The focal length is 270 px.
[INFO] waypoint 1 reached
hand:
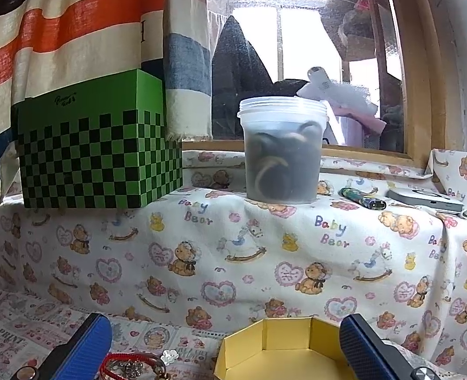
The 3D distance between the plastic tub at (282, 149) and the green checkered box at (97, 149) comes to 18 centimetres.
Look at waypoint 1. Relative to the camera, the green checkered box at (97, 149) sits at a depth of 24 centimetres.
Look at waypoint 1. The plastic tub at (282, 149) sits 26 centimetres from the camera.
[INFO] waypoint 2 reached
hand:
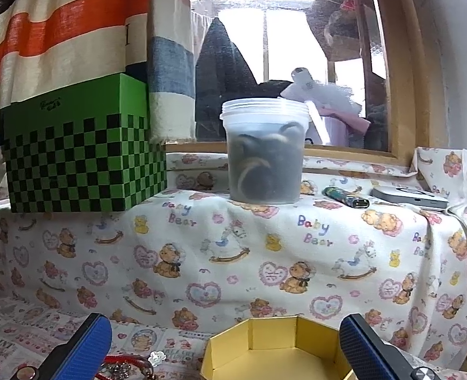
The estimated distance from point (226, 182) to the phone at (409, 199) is 23 centimetres.
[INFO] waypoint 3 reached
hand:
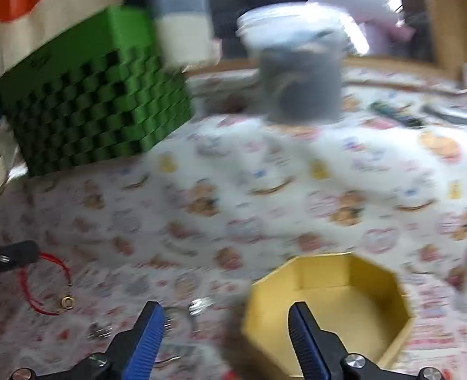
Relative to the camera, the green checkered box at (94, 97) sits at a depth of 20 centimetres.
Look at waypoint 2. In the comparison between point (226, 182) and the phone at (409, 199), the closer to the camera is the phone at (409, 199).
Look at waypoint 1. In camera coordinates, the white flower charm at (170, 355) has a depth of 22 centimetres.
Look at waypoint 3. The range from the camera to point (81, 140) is 22 centimetres.
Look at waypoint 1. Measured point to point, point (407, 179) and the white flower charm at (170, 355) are 38 centimetres apart.
